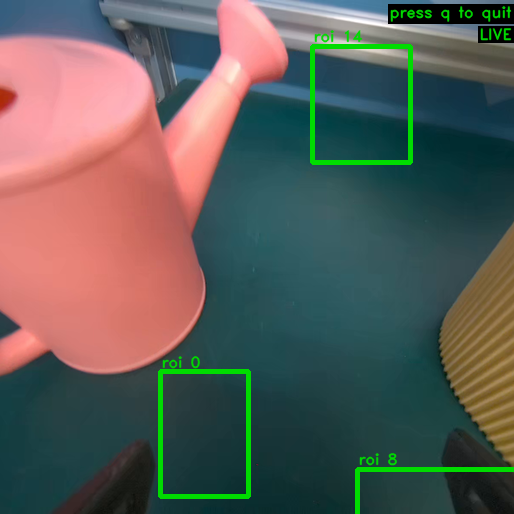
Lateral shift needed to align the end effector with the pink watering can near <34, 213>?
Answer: left: 2.9 in
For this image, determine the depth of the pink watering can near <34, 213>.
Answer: approx. 3.3 in
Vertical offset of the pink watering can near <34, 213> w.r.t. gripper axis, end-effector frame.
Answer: up: 2.6 in
